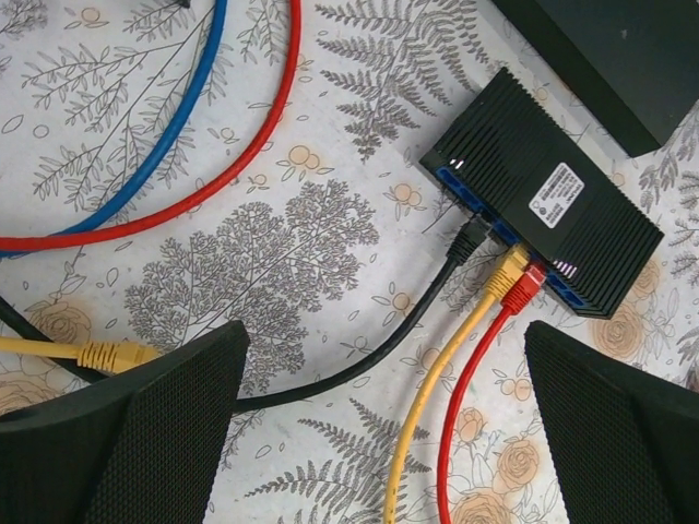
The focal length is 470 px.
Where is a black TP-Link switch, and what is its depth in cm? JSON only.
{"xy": [516, 169], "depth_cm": 25.7}
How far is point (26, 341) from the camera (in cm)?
19.5
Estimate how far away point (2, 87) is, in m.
0.213
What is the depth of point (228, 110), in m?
0.241
